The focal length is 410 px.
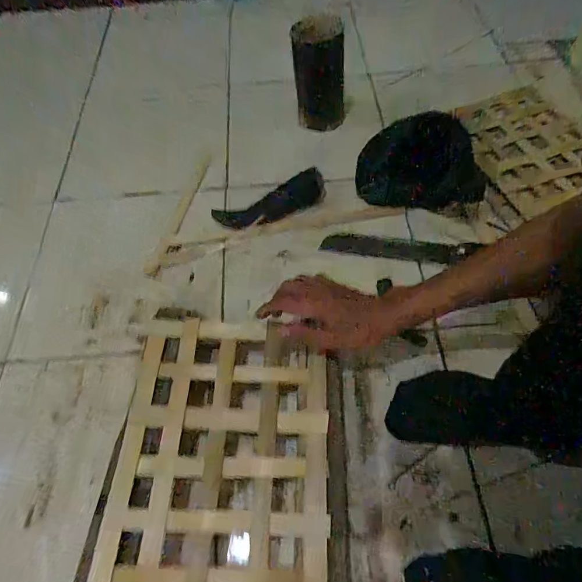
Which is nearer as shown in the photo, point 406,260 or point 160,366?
point 160,366

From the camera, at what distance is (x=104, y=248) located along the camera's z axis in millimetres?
673

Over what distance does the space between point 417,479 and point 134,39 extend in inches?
28.69

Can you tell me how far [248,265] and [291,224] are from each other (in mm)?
95

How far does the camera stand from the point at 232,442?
450 mm

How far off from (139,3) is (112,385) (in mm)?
514

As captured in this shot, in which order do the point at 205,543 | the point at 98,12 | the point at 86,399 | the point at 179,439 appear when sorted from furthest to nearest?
the point at 98,12, the point at 86,399, the point at 179,439, the point at 205,543

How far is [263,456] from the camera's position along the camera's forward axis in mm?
444

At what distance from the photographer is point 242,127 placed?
2.485ft

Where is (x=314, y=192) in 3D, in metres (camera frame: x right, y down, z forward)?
(0.039, -0.161, 0.674)

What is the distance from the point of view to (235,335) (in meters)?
0.521

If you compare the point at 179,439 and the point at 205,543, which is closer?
the point at 205,543

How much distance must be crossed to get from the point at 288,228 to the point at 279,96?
0.228 metres

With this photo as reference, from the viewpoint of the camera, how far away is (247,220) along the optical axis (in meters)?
0.659

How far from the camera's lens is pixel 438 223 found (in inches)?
26.07

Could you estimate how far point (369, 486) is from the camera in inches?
18.53

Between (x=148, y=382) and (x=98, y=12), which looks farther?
(x=98, y=12)

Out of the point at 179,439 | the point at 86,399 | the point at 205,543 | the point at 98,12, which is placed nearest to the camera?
the point at 205,543

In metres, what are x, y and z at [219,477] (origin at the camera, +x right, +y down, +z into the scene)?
(-0.075, 0.196, 0.433)

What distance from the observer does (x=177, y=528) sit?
0.410 metres

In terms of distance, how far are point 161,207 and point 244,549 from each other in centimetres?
50.4

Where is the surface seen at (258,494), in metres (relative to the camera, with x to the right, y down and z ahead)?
(-0.034, 0.212, 0.426)

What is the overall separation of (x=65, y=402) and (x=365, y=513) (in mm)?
395
